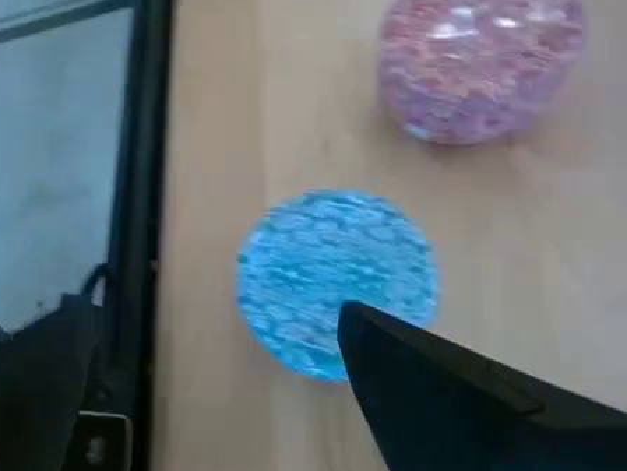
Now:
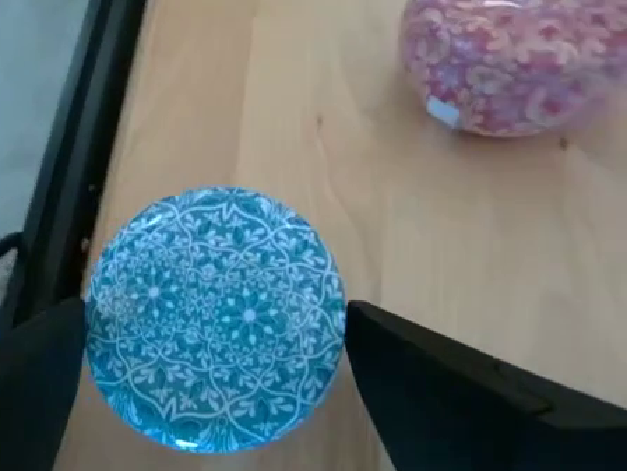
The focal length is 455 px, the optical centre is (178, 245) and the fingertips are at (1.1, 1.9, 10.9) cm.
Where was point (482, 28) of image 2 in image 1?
[432, 77]
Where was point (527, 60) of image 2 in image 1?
[466, 95]
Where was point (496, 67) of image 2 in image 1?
[447, 102]
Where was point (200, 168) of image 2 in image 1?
[237, 194]
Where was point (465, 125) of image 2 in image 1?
[434, 138]
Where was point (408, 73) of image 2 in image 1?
[386, 106]
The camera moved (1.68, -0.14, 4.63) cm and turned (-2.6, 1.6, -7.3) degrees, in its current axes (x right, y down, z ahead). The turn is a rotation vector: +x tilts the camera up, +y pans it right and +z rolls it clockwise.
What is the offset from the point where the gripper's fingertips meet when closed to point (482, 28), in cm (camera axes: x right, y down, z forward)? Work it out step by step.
Same point in image 1: (432, 77)
Lens distortion: small
Corrected for the turn = (432, 77) rotated by (2.6, -1.6, 7.3) degrees = (440, 89)
Parallax in y = 89 − 28 = 61 px
Pixels from centre = 89 − 245 = -156 px
Depth = (focal length × move down − pixels from centre × move ahead) / parallax = (455 × (-0.14) − (-156) × 4.63) / 61 = (-63.7 − (-722.28)) / 61 = 658.58 / 61 = 10.8 cm
Right of the camera = (x − centre x) × depth / focal length = (482 − 178) × 10.8 / 455 = 7.2 cm
Down from the camera = (y − centre y) × depth / focal length = (28 − 245) × 10.8 / 455 = -5.2 cm
Offset = (right, down, depth) − fingertips = (7.2, -5.2, 10.8) − (1.1, 1.9, 10.9) = (6.1, -7.1, -0.1) cm
Between the fingers? no
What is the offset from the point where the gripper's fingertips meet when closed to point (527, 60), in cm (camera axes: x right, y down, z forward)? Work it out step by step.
Same point in image 1: (466, 95)
Lens distortion: small
Corrected for the turn = (466, 95) rotated by (2.6, -1.6, 7.3) degrees = (470, 112)
Parallax in x = 470 − 527 = -57 px
Pixels from centre = 470 − 178 = 292 px
Depth = (focal length × move right − pixels from centre × move ahead) / parallax = (455 × 1.68 − 292 × 4.63) / (-57) = (764.4 − 1351.96) / (-57) = -587.56 / (-57) = 10.3 cm
Right of the camera = (x − centre x) × depth / focal length = (527 − 178) × 10.3 / 455 = 7.9 cm
Down from the camera = (y − centre y) × depth / focal length = (60 − 245) × 10.3 / 455 = -4.2 cm
Offset = (right, down, depth) − fingertips = (7.9, -4.2, 10.3) − (1.1, 1.9, 10.9) = (6.8, -6.1, -0.6) cm
Between the fingers? no
